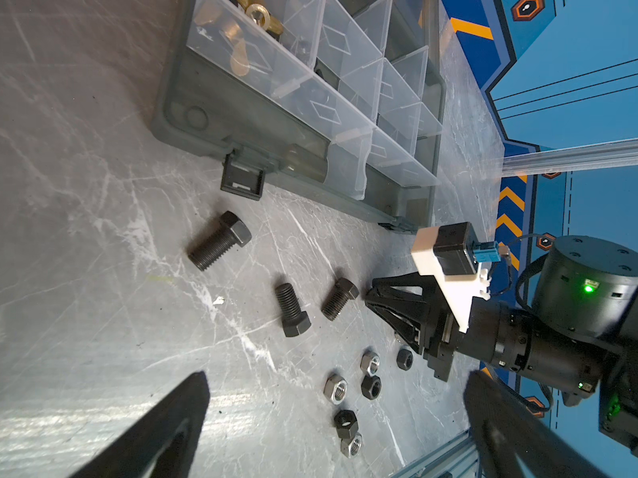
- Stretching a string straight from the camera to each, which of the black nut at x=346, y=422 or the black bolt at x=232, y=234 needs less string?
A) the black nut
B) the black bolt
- B
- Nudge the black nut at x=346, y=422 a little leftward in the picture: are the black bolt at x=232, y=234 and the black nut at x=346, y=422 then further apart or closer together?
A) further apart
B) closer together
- B
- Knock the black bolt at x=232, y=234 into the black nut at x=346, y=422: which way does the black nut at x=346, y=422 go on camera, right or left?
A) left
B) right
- B
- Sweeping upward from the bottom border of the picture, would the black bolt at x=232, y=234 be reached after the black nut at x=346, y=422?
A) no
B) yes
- B
